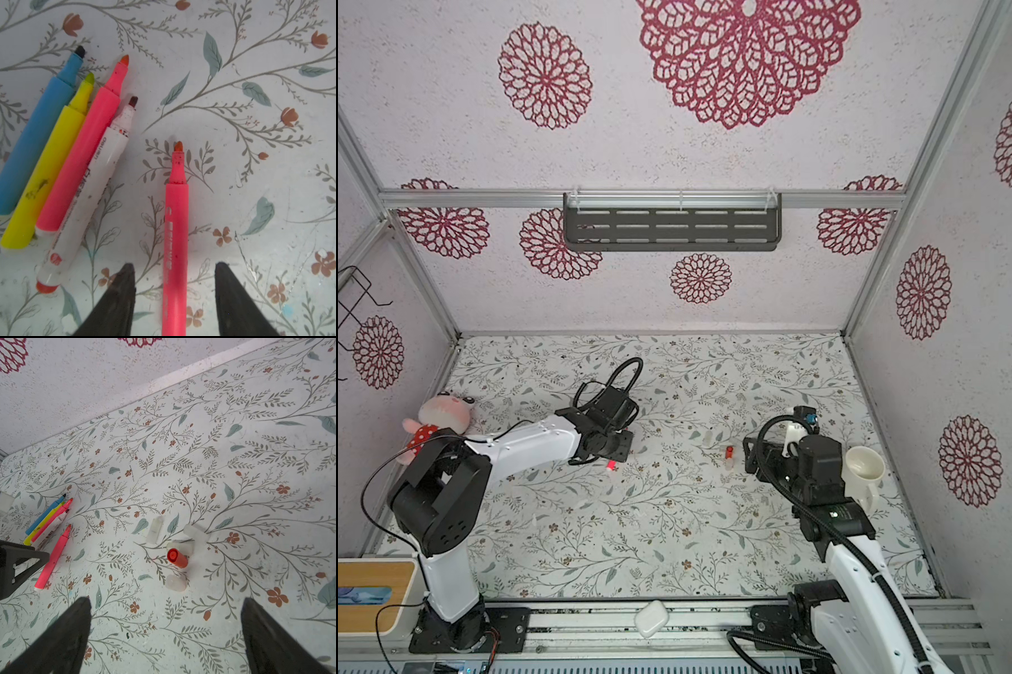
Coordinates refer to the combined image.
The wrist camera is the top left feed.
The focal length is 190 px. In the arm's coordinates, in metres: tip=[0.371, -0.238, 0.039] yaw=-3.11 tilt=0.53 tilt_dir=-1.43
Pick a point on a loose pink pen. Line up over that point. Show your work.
Loose pink pen: pixel (176, 209)
Going straight down, the gripper lands at: (178, 256)
Gap right in the image ≈ -0.001 m
Gap up in the image ≈ 0.027 m
Image right, in the arm's axes = (cos(yaw), sin(yaw)) = (cos(-3.11), sin(-3.11)) = (-1.000, -0.032)
Image up, in the arm's axes = (-sin(yaw), cos(yaw)) = (0.032, -1.000)
Move = gap right · image right + gap up · image up = -0.001 · (-1.000, -0.032) + 0.027 · (0.032, -1.000) = (0.002, -0.027) m
Goal = tip + move = (0.371, -0.238) + (0.002, -0.027) = (0.373, -0.265) m
Distance to move = √(0.002² + (-0.027)²) = 0.027 m
Already lined up (within 0.02 m)? 0.027 ≥ 0.02, so no
